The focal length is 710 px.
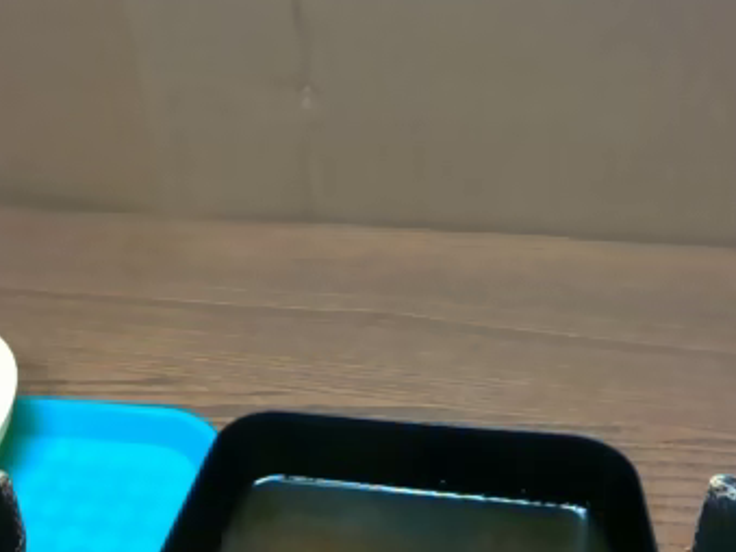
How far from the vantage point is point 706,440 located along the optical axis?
381 mm

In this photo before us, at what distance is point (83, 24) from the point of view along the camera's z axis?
0.604 metres

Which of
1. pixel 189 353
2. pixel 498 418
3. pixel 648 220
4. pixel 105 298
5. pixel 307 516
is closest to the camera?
pixel 307 516

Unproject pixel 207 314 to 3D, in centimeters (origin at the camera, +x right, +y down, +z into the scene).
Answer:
(-11.7, 2.7, 51.1)

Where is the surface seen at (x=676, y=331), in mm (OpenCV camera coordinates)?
(208, 37, 480)

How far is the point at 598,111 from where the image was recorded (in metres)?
0.566

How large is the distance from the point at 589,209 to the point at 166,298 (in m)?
0.360

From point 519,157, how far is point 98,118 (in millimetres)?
387

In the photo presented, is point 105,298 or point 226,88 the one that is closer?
point 105,298

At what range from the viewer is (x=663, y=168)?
0.580 metres

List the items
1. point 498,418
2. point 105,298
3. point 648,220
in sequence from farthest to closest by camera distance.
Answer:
1. point 648,220
2. point 105,298
3. point 498,418

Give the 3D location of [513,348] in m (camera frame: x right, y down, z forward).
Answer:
(0.095, 0.047, 0.464)

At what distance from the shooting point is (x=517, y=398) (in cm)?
41.6

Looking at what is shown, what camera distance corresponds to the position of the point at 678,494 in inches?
13.62

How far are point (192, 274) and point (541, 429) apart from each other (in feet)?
1.003

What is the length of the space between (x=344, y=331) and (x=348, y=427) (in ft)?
0.511

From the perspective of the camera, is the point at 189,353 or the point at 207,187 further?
the point at 207,187

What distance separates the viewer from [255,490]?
344 mm

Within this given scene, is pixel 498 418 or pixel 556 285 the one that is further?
pixel 556 285

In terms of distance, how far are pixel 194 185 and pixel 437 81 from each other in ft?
0.825

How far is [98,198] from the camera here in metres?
0.696

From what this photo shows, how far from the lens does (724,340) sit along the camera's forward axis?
468mm

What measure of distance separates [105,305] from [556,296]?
0.335m
